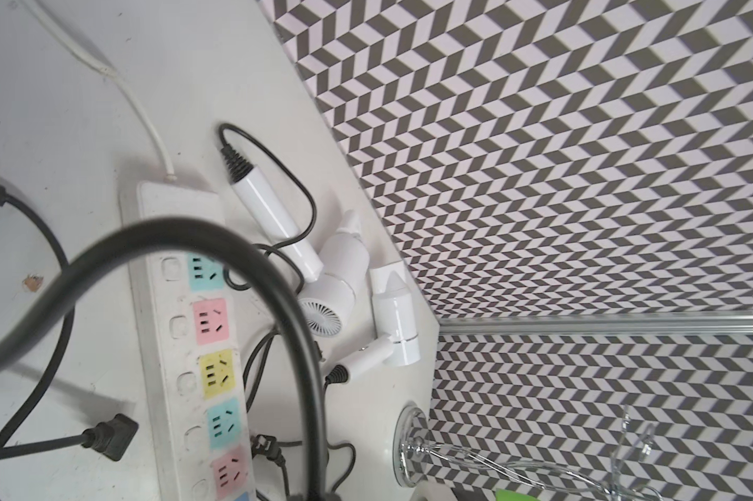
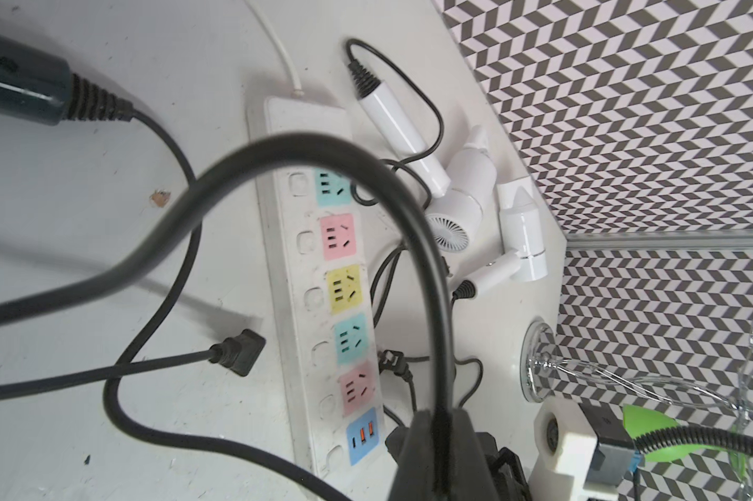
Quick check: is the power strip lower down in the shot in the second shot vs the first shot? no
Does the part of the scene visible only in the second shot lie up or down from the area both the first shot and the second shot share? down
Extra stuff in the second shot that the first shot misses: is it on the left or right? left
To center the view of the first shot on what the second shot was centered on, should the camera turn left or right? left
